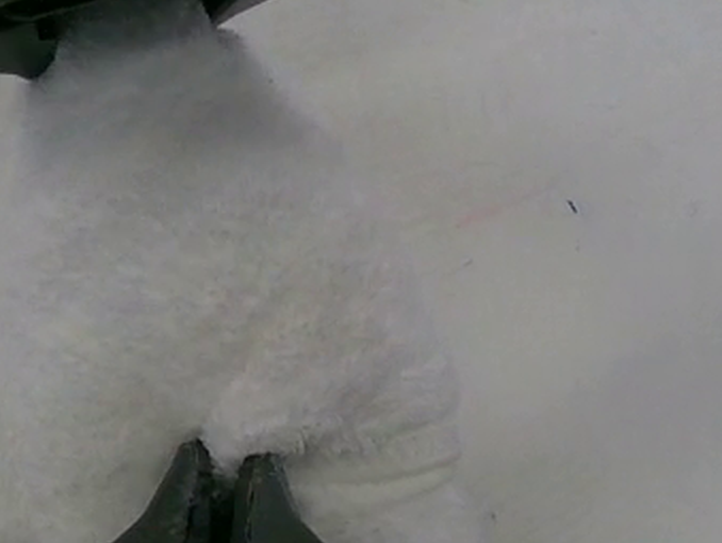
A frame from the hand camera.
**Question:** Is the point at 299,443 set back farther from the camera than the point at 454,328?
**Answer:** No

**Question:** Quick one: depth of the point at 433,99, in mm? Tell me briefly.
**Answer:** Depth: 248 mm.

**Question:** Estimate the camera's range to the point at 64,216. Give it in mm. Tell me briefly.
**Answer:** 151 mm, roughly.

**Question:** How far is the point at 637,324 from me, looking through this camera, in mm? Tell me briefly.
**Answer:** The depth is 247 mm.

